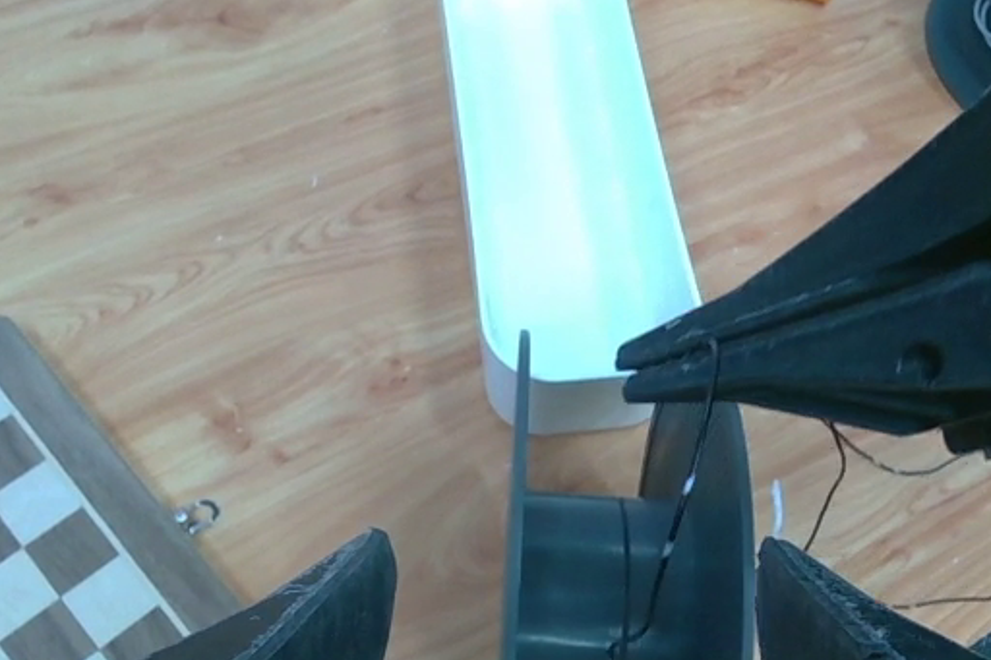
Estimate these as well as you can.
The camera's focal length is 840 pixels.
Q: So to get the white tray located at column 585, row 279 to the black spool located at column 602, row 575, are we moving it closer to the camera or farther from the camera?
A: closer
Q: Compared with the white tray located at column 585, row 279, is the black spool located at column 602, row 575 down or up in the picture?
A: down
